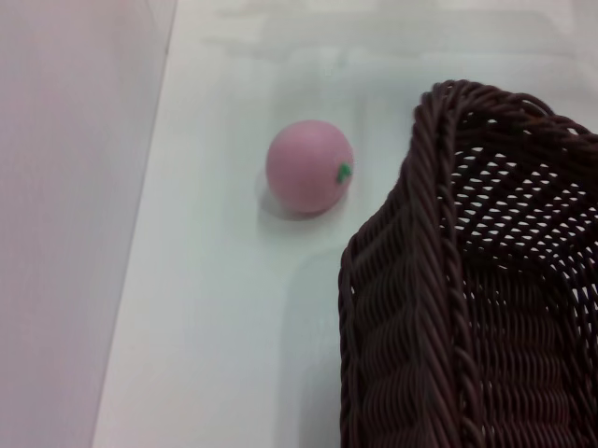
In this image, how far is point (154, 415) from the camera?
35.0 cm

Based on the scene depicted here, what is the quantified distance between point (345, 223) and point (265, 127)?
4.72 inches

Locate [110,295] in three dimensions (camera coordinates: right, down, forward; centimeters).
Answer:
(-12.3, 4.7, 38.6)

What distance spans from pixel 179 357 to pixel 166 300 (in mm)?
44

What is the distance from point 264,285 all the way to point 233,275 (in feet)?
0.079

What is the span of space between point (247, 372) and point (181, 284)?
0.082m

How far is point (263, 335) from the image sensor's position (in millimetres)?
371

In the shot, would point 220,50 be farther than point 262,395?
Yes

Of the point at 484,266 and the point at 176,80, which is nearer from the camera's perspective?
the point at 484,266

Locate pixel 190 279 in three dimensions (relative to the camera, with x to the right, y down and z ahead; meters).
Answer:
(-0.072, 0.037, 0.401)

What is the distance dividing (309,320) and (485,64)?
274 mm

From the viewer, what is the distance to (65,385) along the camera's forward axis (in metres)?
0.324

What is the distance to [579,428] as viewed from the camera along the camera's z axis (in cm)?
32.4

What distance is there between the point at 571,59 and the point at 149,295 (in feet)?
1.286

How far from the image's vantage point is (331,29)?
534mm

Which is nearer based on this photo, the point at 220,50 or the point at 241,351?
the point at 241,351

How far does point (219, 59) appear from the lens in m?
0.529

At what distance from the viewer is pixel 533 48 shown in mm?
491

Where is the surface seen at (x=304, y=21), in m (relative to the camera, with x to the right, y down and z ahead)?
(0.011, -0.195, 0.544)

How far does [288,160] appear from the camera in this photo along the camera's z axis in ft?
1.254

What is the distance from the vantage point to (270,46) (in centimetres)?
53.0
